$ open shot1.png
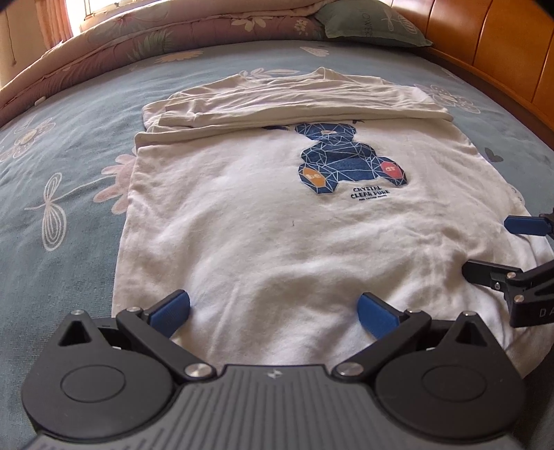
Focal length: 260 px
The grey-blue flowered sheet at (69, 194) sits 8.3 in from the camera.
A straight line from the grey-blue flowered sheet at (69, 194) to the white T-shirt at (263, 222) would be 8.6 in long.
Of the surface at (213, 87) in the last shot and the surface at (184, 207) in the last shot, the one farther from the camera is the surface at (213, 87) in the last shot.
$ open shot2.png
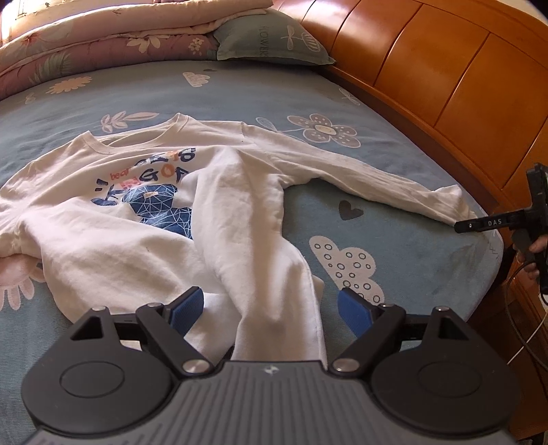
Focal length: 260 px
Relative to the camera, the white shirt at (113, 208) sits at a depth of 9.8 in.
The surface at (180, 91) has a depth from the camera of 19.5 in.
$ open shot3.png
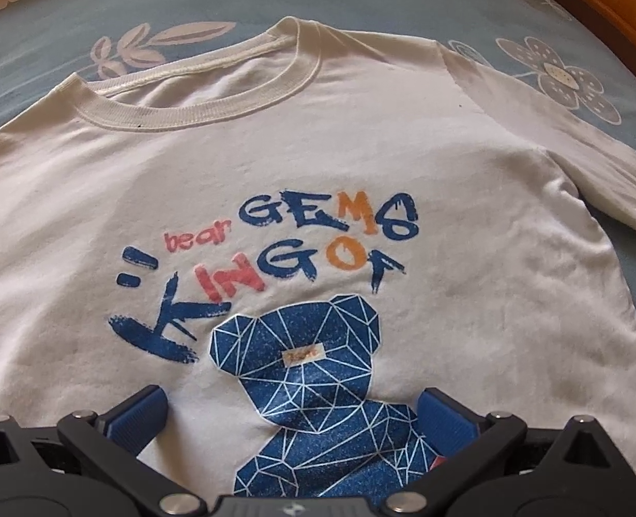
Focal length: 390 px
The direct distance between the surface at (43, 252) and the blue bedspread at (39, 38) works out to 10.3 in.
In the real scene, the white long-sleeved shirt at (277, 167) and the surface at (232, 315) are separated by 3.1 in, point to point.
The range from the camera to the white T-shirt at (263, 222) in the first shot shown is 7.1 in.
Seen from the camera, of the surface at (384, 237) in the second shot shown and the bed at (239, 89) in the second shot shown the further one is the bed at (239, 89) in the second shot shown.
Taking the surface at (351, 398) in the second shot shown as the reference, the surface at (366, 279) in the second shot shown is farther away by 8.9 in.
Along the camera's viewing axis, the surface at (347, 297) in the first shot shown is 5.8 in out.
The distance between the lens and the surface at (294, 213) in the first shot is 7.3 in.
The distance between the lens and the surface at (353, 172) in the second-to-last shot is 14.9 in.
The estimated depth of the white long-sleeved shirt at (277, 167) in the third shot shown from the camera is 7.5 in.
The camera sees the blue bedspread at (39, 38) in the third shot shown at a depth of 9.7 in.
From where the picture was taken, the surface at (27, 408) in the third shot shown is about 4.7 in away.
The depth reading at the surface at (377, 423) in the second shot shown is 1.6 in.
